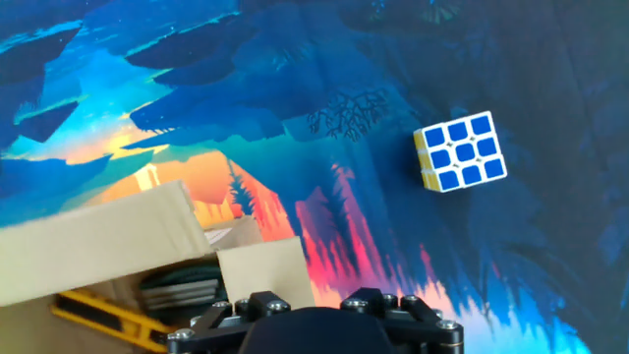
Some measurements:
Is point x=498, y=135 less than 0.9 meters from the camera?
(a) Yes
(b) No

a

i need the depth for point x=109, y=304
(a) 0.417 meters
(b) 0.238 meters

a

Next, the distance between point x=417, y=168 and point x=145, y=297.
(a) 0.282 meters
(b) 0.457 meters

a

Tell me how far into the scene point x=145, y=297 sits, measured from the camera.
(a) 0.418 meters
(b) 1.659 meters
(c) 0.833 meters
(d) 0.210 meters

a

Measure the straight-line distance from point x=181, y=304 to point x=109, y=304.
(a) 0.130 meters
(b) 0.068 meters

b

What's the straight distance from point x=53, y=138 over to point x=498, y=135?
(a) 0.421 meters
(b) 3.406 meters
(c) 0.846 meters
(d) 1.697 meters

a

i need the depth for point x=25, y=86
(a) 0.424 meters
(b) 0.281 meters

a

